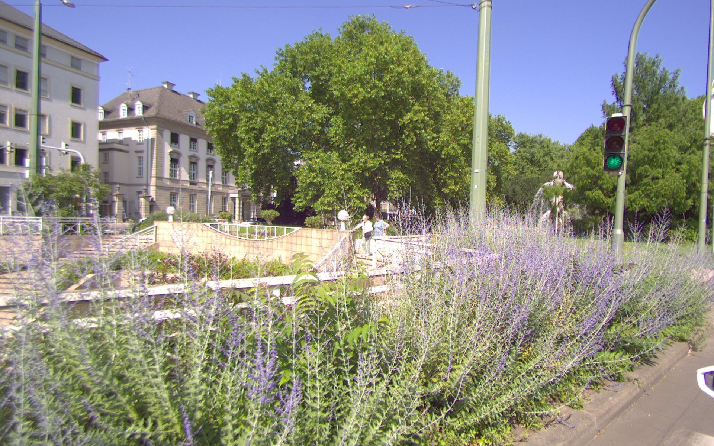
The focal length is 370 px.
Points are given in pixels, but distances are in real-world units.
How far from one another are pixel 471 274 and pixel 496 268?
25 centimetres

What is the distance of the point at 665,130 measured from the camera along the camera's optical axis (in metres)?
28.7

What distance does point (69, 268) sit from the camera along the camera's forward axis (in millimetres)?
15433

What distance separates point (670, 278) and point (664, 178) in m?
30.7

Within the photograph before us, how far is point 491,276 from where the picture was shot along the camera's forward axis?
2944mm

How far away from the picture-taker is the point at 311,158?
98.1 ft

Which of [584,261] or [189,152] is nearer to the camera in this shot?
[584,261]

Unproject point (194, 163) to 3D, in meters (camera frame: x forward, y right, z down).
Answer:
(56.19, -25.35, -9.17)

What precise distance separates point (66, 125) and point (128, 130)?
12.0 meters

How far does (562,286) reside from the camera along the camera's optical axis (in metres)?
3.33

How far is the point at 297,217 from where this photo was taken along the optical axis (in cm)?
3984

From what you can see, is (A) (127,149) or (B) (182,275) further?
(A) (127,149)

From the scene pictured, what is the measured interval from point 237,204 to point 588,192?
51.1 meters

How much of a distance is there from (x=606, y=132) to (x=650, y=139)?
30396mm

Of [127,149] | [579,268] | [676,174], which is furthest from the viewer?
[127,149]

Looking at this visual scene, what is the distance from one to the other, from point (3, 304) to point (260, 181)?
25157 millimetres

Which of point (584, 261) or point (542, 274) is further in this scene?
point (584, 261)

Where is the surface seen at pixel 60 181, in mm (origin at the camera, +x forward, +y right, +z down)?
(18817, -15375, -2163)

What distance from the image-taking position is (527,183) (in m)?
66.0

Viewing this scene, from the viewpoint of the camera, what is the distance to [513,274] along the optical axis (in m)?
2.64

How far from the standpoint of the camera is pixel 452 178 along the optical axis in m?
32.8

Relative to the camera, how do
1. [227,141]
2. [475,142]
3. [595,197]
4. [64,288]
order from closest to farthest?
[475,142], [64,288], [595,197], [227,141]

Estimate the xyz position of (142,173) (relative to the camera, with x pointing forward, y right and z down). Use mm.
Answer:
(50658, -30100, -6978)
